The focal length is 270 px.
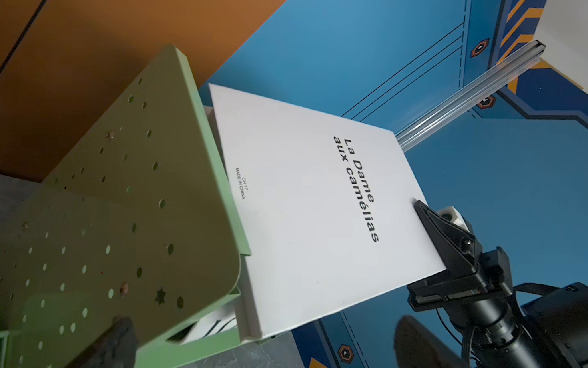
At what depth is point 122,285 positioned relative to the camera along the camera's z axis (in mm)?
165

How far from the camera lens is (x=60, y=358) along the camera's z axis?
0.175 meters

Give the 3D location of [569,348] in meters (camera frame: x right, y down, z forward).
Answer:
(0.265, 0.149, 0.294)

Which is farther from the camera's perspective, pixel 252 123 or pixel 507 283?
pixel 507 283

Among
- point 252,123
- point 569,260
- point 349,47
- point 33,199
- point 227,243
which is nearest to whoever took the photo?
point 227,243

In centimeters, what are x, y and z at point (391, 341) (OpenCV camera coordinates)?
(25.8, 39.5, 76.4)

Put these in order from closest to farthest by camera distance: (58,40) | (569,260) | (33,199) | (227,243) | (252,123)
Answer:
1. (227,243)
2. (252,123)
3. (33,199)
4. (58,40)
5. (569,260)

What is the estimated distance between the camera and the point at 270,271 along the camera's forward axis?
156mm

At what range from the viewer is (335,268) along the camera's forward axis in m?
0.193

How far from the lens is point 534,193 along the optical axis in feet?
2.342

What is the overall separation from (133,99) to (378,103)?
1.942 ft

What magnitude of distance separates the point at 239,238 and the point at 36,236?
0.798 ft

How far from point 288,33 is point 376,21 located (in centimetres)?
17.0

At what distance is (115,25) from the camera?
12.00 inches

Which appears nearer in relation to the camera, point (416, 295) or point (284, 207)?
point (284, 207)

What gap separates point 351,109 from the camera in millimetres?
657

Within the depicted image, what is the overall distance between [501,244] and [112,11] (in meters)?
0.895

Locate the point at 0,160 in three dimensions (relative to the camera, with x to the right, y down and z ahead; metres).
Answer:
(-0.443, -0.033, 0.359)

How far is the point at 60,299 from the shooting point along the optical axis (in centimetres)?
19.3

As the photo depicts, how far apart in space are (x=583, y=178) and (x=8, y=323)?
1031mm

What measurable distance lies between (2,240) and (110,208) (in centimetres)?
21.0

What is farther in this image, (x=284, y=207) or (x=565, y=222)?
(x=565, y=222)

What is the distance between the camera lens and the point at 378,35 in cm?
51.1
